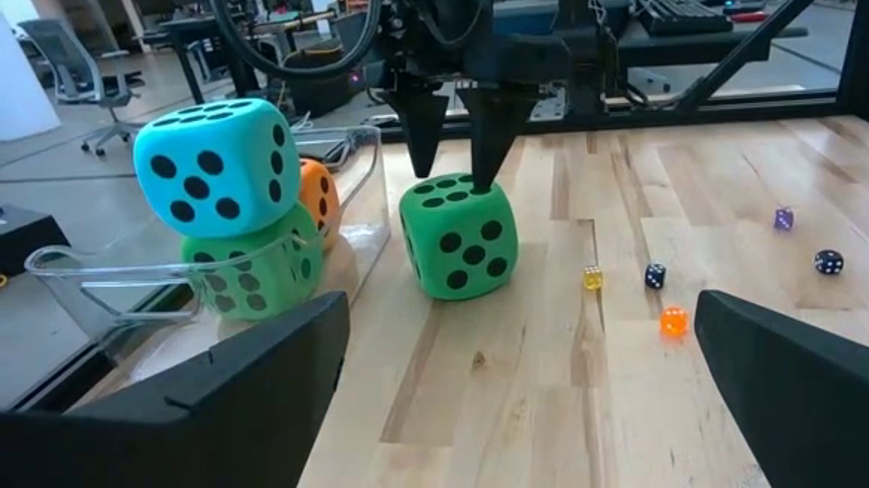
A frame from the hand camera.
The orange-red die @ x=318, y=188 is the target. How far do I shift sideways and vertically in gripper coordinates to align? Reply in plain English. You'd move 16.8 centimetres left and 7.0 centimetres down.
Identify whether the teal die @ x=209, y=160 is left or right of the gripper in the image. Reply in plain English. Left for the teal die @ x=209, y=160.
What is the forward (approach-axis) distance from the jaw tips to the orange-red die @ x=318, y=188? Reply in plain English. Around 34.9 centimetres to go.
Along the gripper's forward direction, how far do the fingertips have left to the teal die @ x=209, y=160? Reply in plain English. 20.5 centimetres ahead.
